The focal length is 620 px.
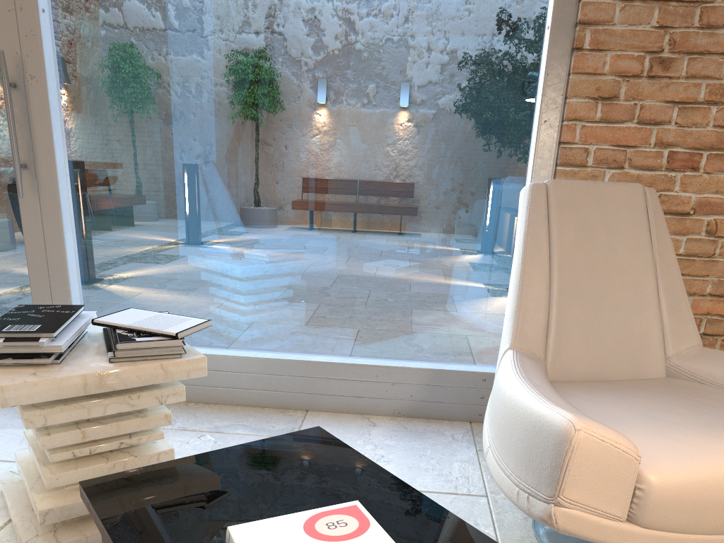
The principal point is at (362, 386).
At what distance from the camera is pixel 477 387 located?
2.56m

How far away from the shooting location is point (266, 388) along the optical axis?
2637 mm

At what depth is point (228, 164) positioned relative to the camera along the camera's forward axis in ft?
7.90

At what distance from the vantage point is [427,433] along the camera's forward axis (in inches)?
98.0

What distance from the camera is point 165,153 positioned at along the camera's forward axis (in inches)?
94.9

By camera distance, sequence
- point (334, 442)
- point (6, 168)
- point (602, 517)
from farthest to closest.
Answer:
point (6, 168), point (334, 442), point (602, 517)

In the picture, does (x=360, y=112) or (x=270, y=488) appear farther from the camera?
(x=360, y=112)

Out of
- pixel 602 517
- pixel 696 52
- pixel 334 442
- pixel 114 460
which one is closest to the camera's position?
pixel 602 517

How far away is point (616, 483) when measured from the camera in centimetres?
129

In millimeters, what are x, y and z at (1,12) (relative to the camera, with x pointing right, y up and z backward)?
(-1304, 1354, -2232)

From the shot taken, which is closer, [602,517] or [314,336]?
[602,517]

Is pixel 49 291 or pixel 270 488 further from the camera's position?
pixel 49 291

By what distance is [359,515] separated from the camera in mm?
1122

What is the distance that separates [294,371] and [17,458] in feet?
3.62

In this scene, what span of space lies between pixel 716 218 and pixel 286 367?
173 centimetres

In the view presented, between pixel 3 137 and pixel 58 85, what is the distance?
0.32 m

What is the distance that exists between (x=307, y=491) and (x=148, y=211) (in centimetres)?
168

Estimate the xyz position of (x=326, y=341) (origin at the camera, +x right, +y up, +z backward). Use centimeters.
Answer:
(-15, 19, -261)

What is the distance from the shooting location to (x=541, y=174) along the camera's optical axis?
2.27 metres

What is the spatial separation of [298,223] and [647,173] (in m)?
1.31

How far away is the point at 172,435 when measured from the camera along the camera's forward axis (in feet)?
7.75

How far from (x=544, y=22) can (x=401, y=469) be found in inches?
65.1

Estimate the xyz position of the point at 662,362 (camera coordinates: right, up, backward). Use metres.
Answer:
(0.96, 0.08, -1.96)
